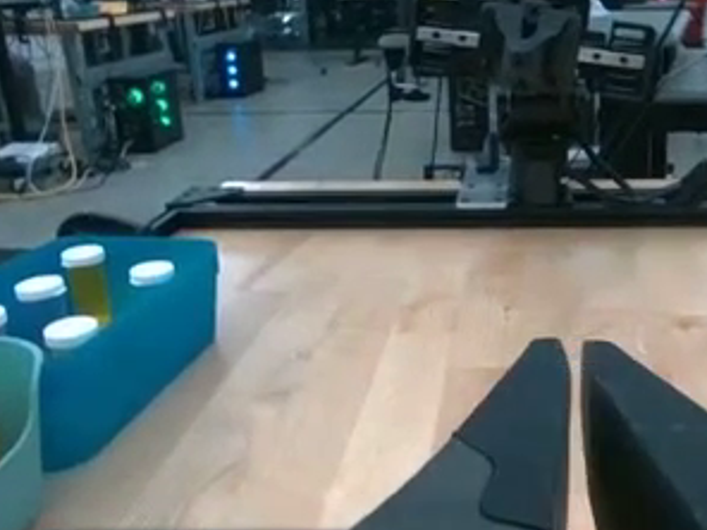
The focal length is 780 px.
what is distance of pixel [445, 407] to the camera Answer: 45.4 cm.
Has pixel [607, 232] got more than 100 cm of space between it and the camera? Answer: No.
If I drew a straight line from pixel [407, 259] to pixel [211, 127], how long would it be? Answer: 480.0 cm.
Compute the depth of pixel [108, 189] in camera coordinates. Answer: 409.1 cm.
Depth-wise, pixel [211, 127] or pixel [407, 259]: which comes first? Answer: Pixel [407, 259].
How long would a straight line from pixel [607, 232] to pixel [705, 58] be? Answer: 70.5 cm.
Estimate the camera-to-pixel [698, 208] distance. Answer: 69.8 cm.
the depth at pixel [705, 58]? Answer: 121.9 cm.
